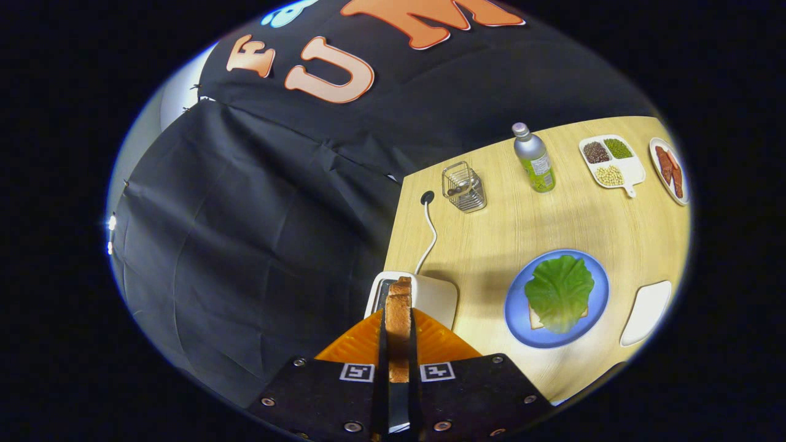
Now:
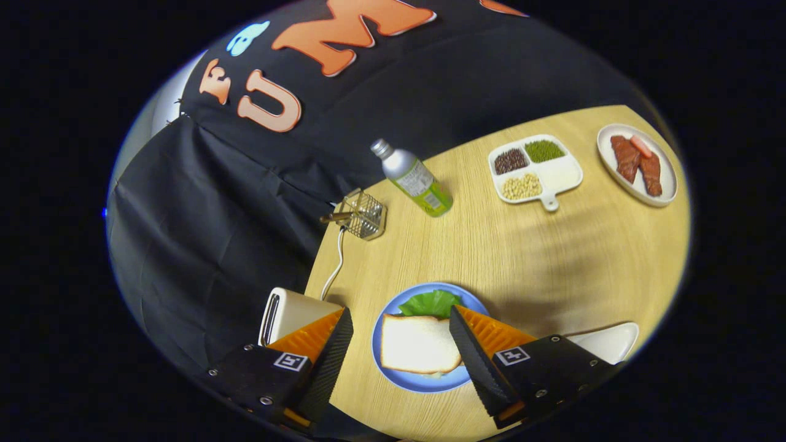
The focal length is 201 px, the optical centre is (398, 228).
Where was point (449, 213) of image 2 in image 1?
[554, 191]
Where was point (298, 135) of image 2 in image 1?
[361, 107]
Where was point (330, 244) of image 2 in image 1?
[412, 218]
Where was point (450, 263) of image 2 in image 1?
[565, 234]
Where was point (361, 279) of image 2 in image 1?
[468, 252]
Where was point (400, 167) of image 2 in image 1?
[534, 150]
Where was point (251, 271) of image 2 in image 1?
[310, 254]
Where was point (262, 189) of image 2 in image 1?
[313, 165]
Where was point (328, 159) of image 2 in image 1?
[394, 132]
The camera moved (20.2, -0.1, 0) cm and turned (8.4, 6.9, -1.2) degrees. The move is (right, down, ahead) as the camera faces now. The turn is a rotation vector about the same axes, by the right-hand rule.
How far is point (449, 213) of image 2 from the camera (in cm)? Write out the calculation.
Match in image 1: (554, 191)
Lens distortion: too large to triangulate
Depth ≈ 38.8 cm
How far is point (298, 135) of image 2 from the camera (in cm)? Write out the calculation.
Match in image 1: (361, 107)
Lens distortion: too large to triangulate
Depth ≈ 64.4 cm
